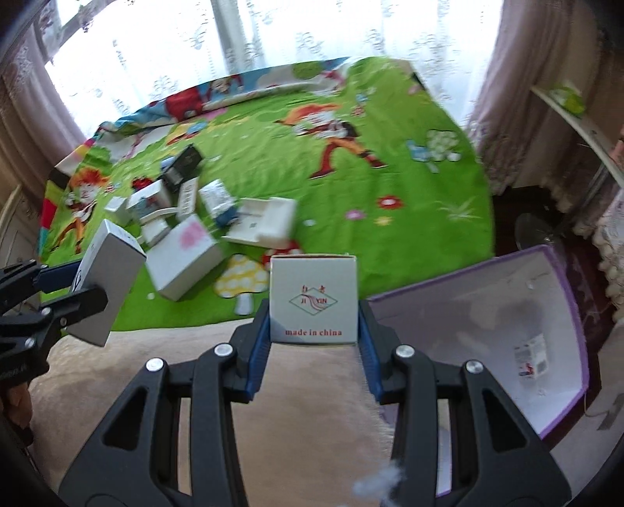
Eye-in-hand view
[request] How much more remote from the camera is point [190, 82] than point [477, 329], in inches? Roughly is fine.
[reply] 13
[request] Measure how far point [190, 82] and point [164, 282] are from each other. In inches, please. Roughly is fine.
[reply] 29
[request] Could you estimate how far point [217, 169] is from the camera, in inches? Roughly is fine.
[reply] 15
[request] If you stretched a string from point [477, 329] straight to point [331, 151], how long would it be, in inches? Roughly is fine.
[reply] 14
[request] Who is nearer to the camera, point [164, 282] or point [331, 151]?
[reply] point [164, 282]
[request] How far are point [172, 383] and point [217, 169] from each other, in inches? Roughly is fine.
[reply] 15
